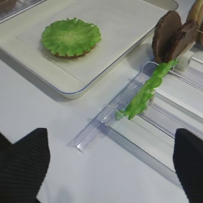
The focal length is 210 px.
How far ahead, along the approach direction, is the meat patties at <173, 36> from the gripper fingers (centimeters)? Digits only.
23.5
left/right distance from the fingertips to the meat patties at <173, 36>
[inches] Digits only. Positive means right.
+3.8
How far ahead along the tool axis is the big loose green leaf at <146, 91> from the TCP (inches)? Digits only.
5.2
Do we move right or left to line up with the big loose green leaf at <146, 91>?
right
